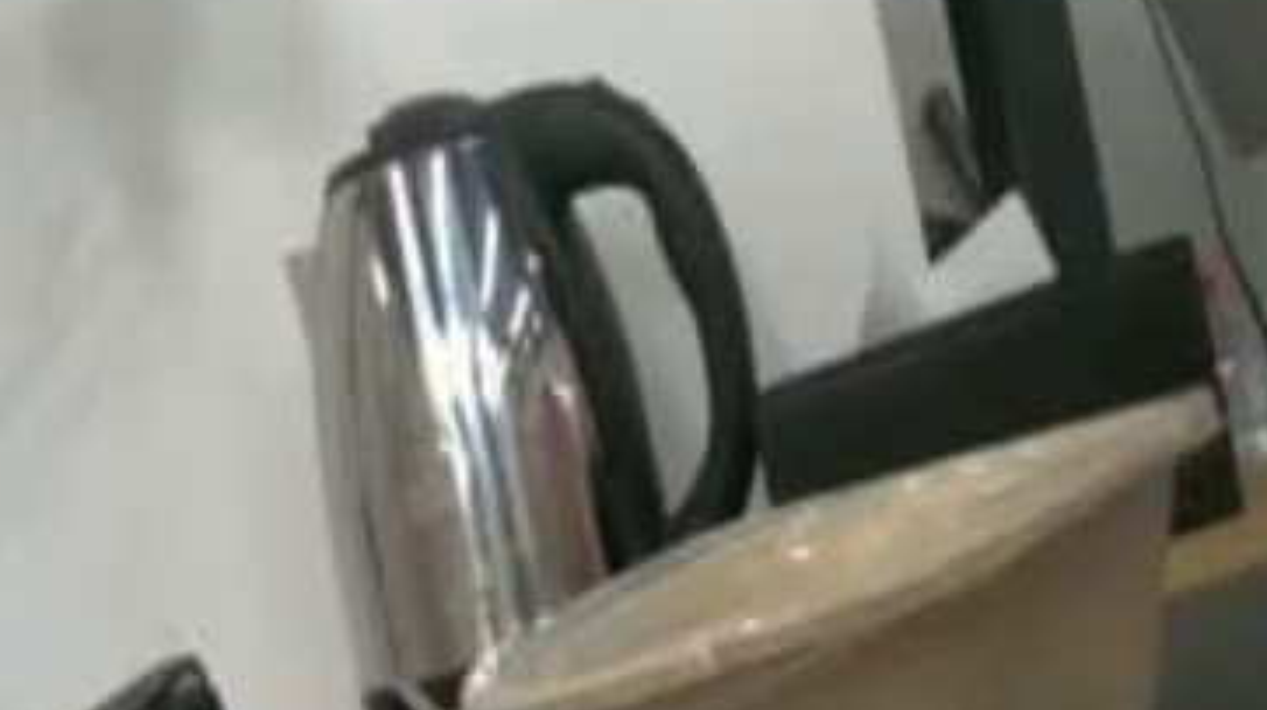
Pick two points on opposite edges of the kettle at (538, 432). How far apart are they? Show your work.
True size ≈ 19.8 cm
Edge pixels: (322, 467), (754, 398)
Size in the image = sqrt((754 - 322)^2 + (467 - 398)^2) = 437 px
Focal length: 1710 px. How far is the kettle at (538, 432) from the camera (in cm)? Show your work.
Depth = focal length * true size / size in the image = 1710 * 19.8 / 437 = 77.5 cm
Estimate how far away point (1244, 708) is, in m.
0.449
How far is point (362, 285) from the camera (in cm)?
76.4
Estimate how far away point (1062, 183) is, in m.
1.001
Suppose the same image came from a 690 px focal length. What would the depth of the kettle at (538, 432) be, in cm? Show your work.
Depth = focal length * true size / size in the image = 690 * 19.8 / 437 = 31.3 cm
